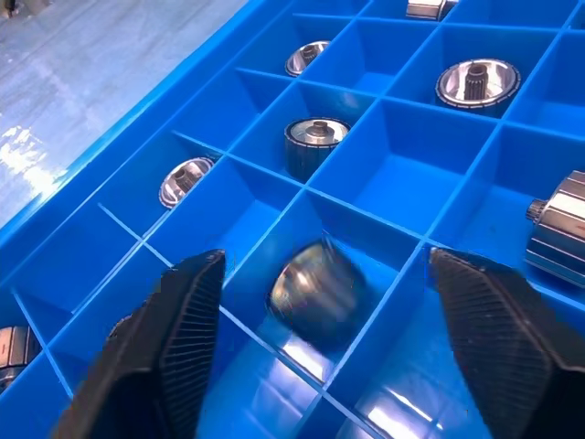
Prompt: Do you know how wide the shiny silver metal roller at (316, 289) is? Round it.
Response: Just about 3 centimetres.

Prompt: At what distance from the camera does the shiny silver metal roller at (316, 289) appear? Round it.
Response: About 13 centimetres from the camera.

